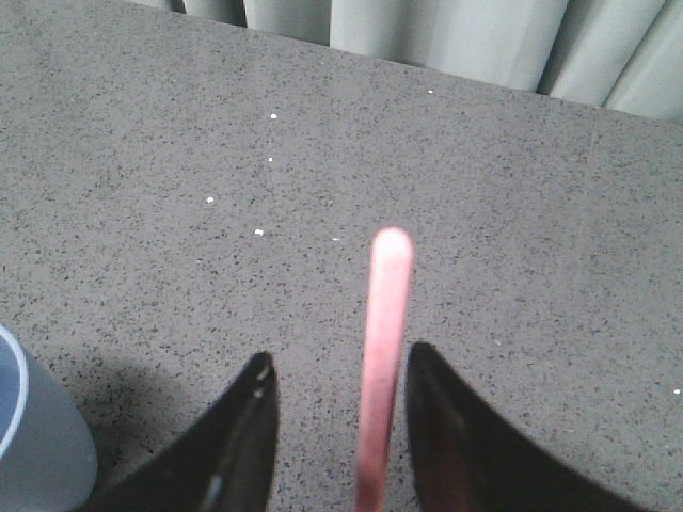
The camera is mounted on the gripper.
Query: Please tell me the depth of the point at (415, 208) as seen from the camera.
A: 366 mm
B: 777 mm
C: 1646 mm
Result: A
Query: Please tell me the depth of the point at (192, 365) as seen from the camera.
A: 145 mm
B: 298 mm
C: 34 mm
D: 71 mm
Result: B
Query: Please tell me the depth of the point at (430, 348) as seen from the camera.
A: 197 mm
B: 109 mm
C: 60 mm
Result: B
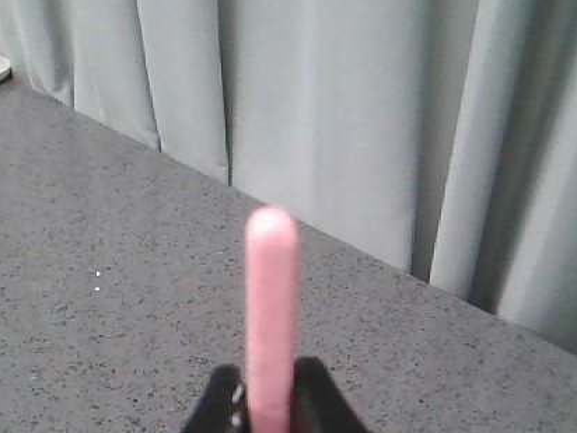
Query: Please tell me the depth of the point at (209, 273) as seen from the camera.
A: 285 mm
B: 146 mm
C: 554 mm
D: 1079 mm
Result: C
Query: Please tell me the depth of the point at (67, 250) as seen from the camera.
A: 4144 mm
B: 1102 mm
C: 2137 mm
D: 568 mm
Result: D
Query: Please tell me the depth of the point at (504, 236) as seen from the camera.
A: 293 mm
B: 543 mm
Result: B
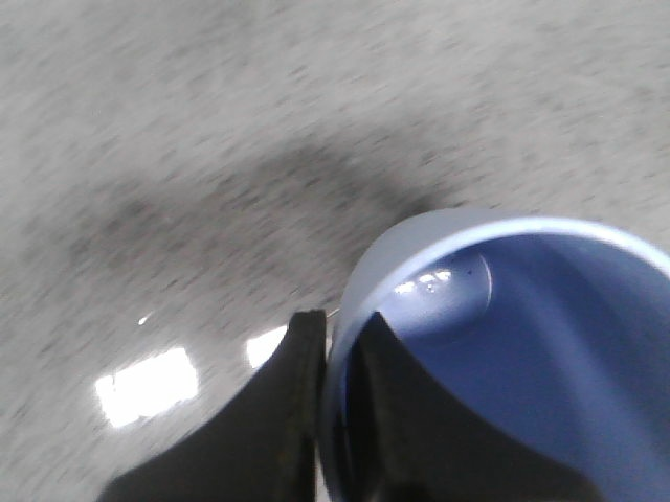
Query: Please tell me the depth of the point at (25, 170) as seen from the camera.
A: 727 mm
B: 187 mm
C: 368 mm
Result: B
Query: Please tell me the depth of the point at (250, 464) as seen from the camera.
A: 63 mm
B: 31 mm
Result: A
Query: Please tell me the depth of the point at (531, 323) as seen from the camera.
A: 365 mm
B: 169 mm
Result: B
